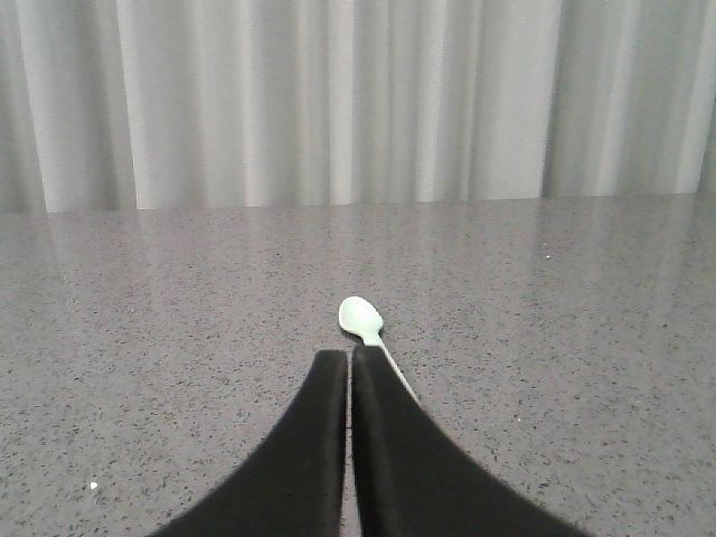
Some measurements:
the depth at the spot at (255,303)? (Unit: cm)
Around 46.1 centimetres.
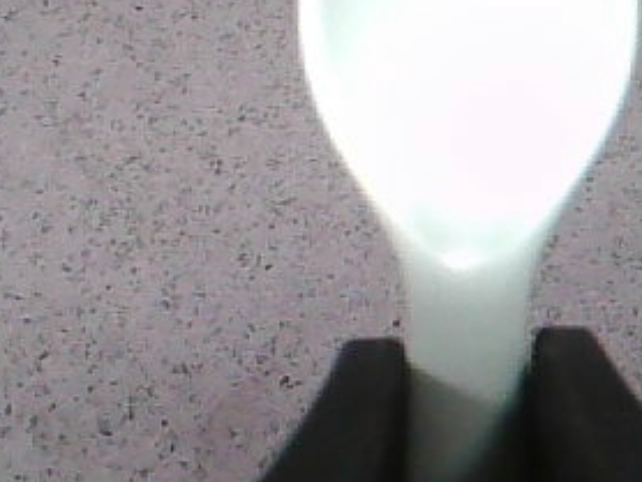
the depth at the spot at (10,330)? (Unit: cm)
Around 39.0 centimetres.
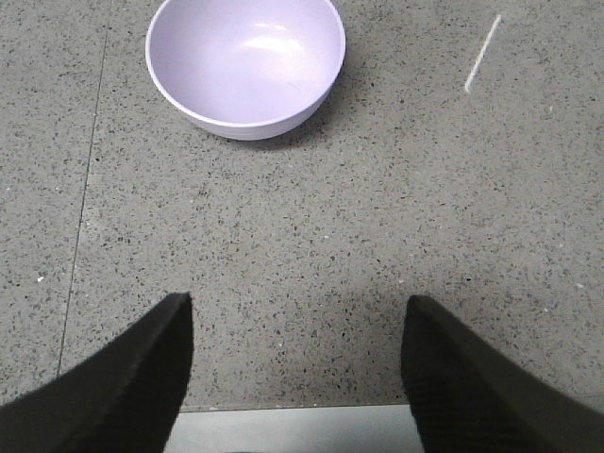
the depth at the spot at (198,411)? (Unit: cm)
Around 28.5 centimetres.
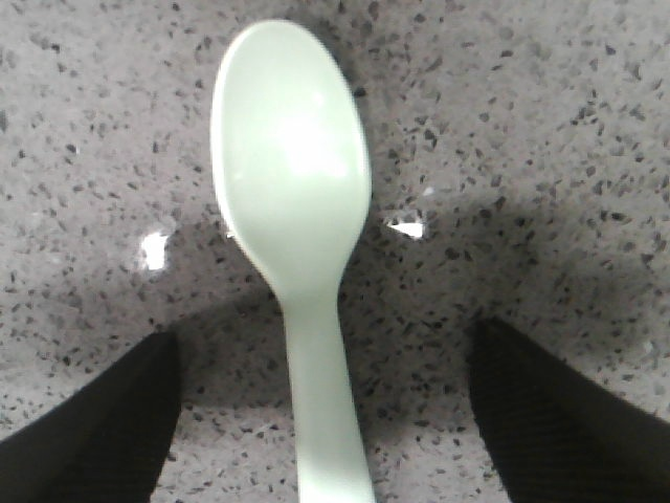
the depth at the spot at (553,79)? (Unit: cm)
Around 11.4 centimetres.
